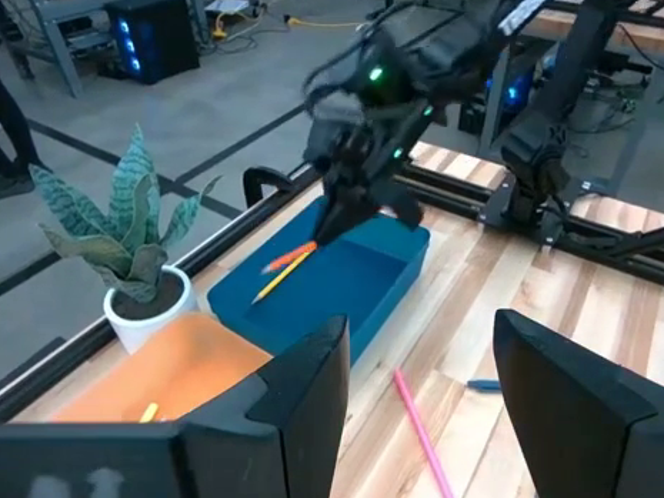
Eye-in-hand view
Query: depth from camera for the surface at (406, 290)
Answer in metres.
Result: Approx. 0.626m.
Query: Give the depth of the surface at (527, 313) relative to the camera. Answer in metres.
Result: Approx. 0.594m.
Query: Depth of the surface at (553, 296) from the viewer, in metres?
Result: Approx. 0.616m.
Query: Distance of the surface at (416, 277) from the lens, in metres?
Result: Approx. 0.645m.
Query: What's the range from the camera to the surface at (280, 358), in metres?
Result: Approx. 0.082m.
Query: Find how much deeper the surface at (57, 136) is than the surface at (571, 261) in this image. Answer in metres.
Result: Approx. 2.101m.
